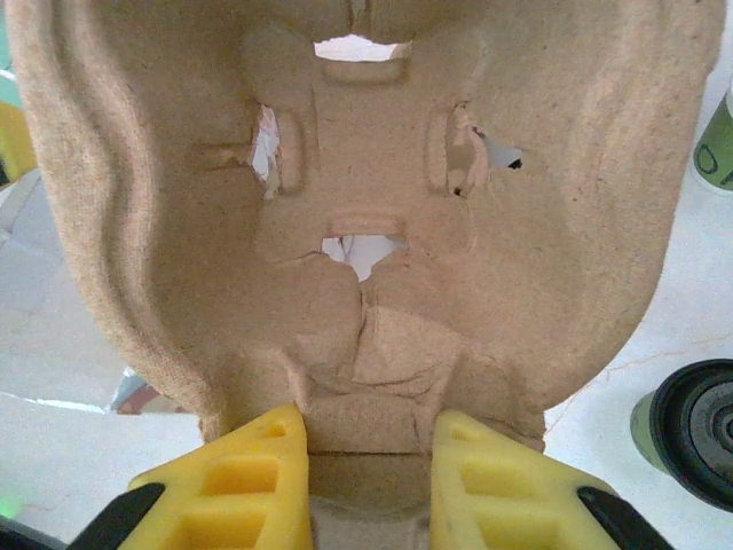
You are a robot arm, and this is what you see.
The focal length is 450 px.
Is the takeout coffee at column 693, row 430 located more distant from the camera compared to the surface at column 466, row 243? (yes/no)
Yes

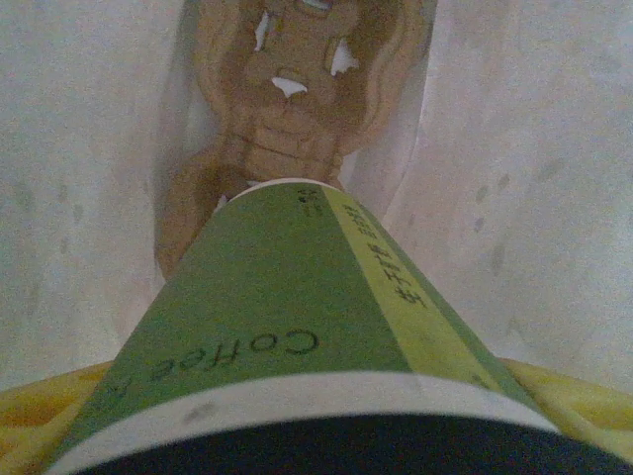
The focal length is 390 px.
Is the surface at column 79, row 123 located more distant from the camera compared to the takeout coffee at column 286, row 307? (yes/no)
Yes

